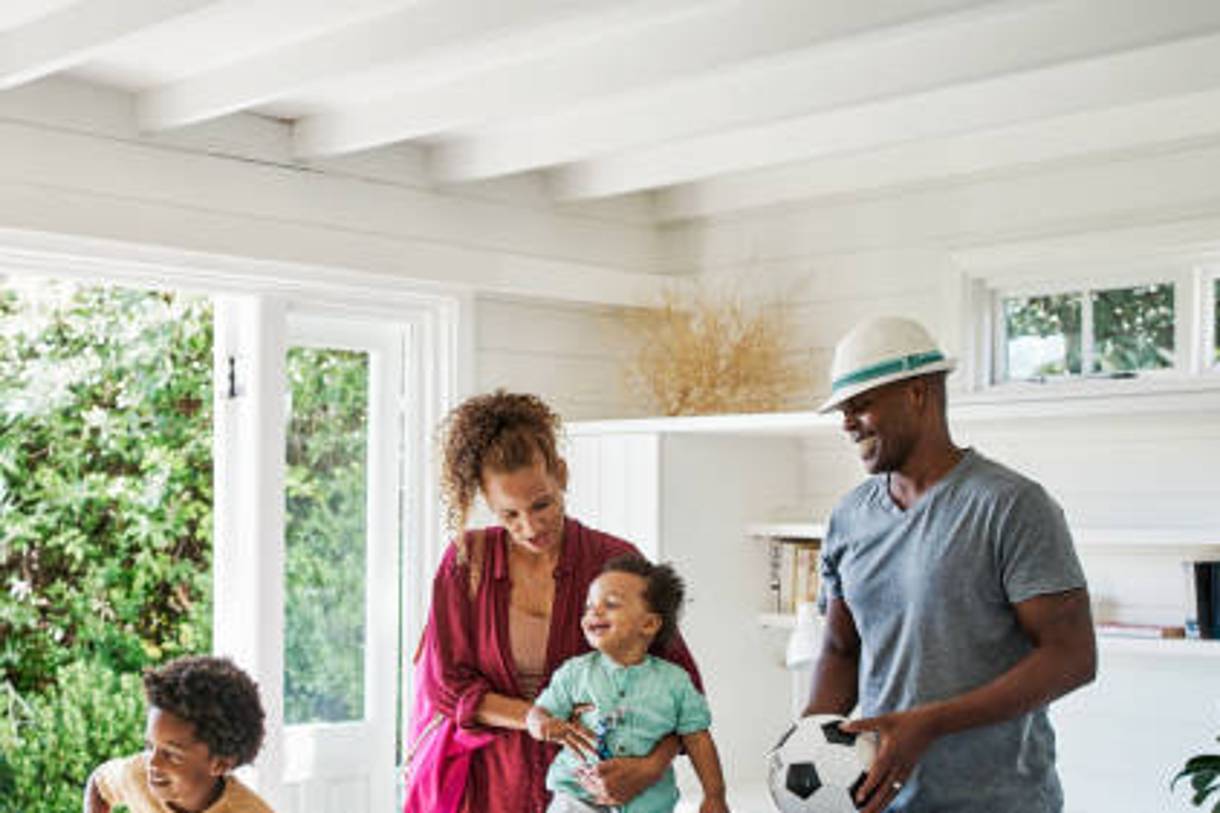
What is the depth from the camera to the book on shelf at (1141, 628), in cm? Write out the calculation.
Edge pixels: (1096, 627), (1186, 633)
True span across the view ≈ 23.1 cm
Apparent span = √((1186 - 1096)² + (633 - 627)²) = 90 px
Focal length ≈ 1530 px
Distance = focal length × true span / apparent span = 1530 × 23.1 / 90 = 392.7 cm
